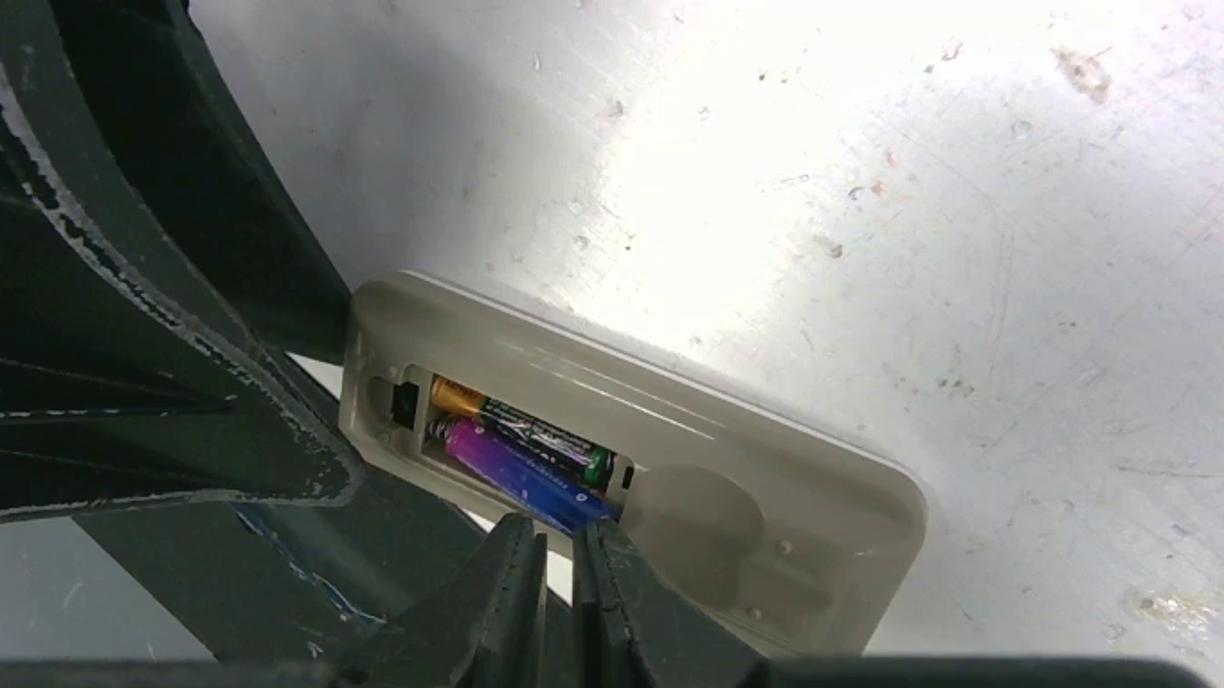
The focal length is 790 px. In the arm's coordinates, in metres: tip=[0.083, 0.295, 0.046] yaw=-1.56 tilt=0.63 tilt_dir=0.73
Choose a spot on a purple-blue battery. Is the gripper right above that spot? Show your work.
Purple-blue battery: pixel (553, 496)
Going straight down, the gripper lands at: (591, 490)
Gap right in the picture ≈ -0.008 m
Gap up in the picture ≈ -0.002 m
Picture right, in the arm's axes = (cos(yaw), sin(yaw)) = (cos(-1.56), sin(-1.56)) = (0.011, -1.000)
Picture up, in the arm's axes = (-sin(yaw), cos(yaw)) = (1.000, 0.011)
Move = gap right × picture right + gap up × picture up = -0.008 × (0.011, -1.000) + (-0.002) × (1.000, 0.011) = (-0.002, 0.008) m
Target = tip + move = (0.083, 0.295) + (-0.002, 0.008) = (0.081, 0.303) m
Length of the move = √((-0.002)² + 0.008²) = 0.008 m
Lined up (within 0.02 m)? 0.008 < 0.02, so yes
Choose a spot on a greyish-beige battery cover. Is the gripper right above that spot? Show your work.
Greyish-beige battery cover: pixel (776, 521)
Going straight down, the gripper lands at: (591, 490)
Gap right in the picture ≈ 0.038 m
Gap up in the picture ≈ 0.002 m
Picture right, in the arm's axes = (cos(yaw), sin(yaw)) = (cos(-1.56), sin(-1.56)) = (0.011, -1.000)
Picture up, in the arm's axes = (-sin(yaw), cos(yaw)) = (1.000, 0.011)
Move = gap right × picture right + gap up × picture up = 0.038 × (0.011, -1.000) + 0.002 × (1.000, 0.011) = (0.002, -0.038) m
Target = tip + move = (0.083, 0.295) + (0.002, -0.038) = (0.085, 0.257) m
Length of the move = √(0.002² + (-0.038)²) = 0.038 m
Lined up (within 0.02 m)? 0.038 ≥ 0.02, so no
